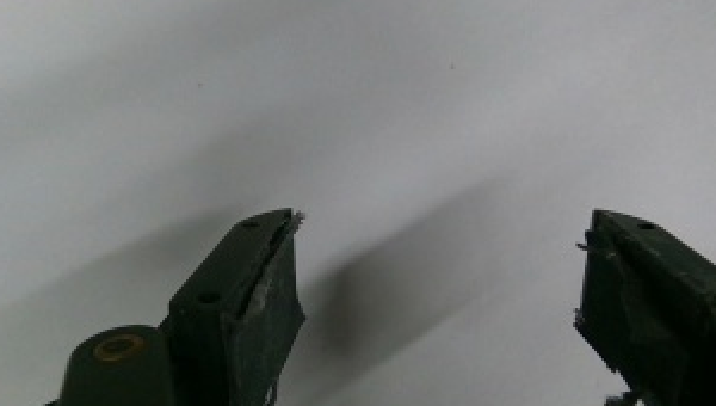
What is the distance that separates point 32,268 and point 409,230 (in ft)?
0.290

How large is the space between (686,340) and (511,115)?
8.8 cm

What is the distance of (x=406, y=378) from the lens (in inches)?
5.10

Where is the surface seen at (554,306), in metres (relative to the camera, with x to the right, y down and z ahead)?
(0.054, 0.029, 0.137)

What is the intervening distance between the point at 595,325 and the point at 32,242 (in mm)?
122

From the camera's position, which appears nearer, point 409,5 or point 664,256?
point 664,256

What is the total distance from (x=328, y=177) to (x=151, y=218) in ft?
0.142

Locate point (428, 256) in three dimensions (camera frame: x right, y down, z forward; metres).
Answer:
(0.019, 0.014, 0.135)

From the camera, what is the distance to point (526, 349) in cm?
13.5

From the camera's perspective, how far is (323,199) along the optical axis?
0.438 ft

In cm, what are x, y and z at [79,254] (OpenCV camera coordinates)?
(-6.4, 1.2, 12.4)

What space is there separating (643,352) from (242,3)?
12.2 cm

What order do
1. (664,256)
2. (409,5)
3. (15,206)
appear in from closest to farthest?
(664,256) → (15,206) → (409,5)

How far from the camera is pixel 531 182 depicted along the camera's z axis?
0.142 metres

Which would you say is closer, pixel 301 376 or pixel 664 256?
pixel 664 256

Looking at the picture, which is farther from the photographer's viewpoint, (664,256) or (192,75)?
(192,75)

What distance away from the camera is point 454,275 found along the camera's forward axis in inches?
5.32

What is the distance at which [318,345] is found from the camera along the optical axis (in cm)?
12.8

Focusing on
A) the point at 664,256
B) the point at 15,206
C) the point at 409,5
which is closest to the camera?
the point at 664,256

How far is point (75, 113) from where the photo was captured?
12.8 centimetres

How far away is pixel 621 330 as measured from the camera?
83 millimetres

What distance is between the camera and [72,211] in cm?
12.5

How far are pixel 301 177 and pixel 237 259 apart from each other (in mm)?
55
